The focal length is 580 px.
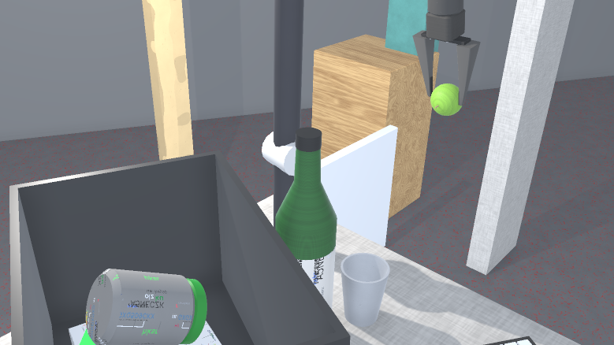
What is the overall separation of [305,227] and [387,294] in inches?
10.20

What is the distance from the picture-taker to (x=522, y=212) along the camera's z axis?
90.56 inches

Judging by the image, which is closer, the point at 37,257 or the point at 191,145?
the point at 37,257

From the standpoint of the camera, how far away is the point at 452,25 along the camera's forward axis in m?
0.987

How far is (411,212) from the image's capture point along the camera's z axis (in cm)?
260.9

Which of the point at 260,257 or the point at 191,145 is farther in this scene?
the point at 191,145

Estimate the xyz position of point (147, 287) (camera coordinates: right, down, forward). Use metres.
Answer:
(-0.157, 0.113, 0.577)

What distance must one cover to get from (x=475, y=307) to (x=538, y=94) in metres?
1.323

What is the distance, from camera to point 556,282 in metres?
2.197

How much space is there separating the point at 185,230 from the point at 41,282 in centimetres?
19.5

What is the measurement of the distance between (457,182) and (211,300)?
2199mm

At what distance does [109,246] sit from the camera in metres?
0.782

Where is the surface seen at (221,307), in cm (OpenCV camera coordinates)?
(-12.2, 19.4, 83.8)

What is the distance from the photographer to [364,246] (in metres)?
0.982

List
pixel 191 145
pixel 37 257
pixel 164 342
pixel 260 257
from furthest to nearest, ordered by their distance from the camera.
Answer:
1. pixel 191 145
2. pixel 37 257
3. pixel 260 257
4. pixel 164 342

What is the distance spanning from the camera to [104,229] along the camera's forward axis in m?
0.768

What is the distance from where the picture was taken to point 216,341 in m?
0.701

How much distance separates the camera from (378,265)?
2.678 ft

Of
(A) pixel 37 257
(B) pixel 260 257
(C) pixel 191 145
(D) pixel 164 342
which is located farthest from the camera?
(C) pixel 191 145

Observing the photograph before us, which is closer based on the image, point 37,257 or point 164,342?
point 164,342

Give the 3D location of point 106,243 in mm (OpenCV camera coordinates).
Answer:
(-267, 95, 779)

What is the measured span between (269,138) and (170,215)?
0.194 m

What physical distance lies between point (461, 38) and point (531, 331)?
501 millimetres
